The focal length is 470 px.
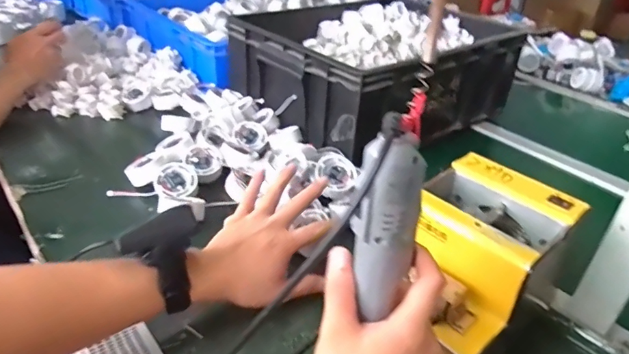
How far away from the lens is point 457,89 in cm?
81.4

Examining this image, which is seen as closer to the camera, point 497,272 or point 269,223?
point 497,272

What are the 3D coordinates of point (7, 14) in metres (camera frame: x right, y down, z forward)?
(-0.822, -0.436, 1.253)

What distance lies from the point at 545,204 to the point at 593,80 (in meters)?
0.839

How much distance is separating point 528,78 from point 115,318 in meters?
1.130

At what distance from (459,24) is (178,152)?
635mm

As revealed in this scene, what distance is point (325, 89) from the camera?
0.695 meters

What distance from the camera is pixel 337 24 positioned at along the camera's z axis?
3.118ft

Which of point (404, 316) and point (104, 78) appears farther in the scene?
point (104, 78)

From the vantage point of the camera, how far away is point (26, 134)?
83.9cm

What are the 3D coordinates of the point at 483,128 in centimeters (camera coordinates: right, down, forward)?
(33.2, -9.5, 91.8)

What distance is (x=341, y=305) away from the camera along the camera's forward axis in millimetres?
316

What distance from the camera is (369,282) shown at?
314mm

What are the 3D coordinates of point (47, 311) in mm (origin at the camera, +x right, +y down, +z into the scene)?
(-203, 102, 356)

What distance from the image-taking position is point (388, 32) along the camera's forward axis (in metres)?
0.940

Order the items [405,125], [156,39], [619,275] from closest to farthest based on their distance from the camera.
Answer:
1. [405,125]
2. [619,275]
3. [156,39]

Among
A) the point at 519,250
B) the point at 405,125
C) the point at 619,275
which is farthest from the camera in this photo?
the point at 619,275

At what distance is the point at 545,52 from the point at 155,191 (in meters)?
1.034

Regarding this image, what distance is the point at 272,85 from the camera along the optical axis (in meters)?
0.781

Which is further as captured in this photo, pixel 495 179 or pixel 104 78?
pixel 104 78

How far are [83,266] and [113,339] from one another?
92 mm

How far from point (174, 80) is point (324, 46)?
0.998 feet

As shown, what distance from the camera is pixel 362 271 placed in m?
0.314
